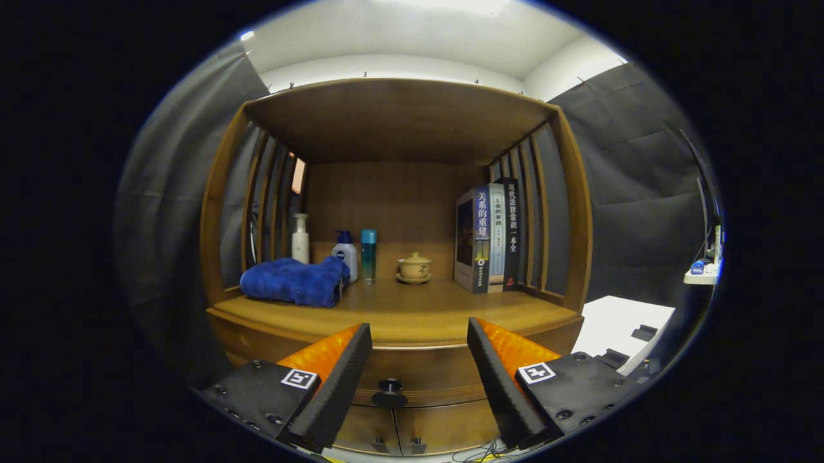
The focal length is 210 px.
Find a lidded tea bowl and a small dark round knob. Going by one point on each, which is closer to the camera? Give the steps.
Lidded tea bowl: pixel (414, 266), depth ≈ 48.0 cm
Small dark round knob: pixel (389, 388), depth ≈ 19.3 cm
Depths: 19.3 < 48.0
Closer: small dark round knob
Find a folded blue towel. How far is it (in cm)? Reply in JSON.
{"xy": [295, 281], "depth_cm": 26.9}
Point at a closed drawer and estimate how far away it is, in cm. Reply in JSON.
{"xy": [418, 373], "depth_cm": 20.0}
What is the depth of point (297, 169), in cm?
48.4
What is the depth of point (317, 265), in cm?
36.0
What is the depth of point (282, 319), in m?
0.222
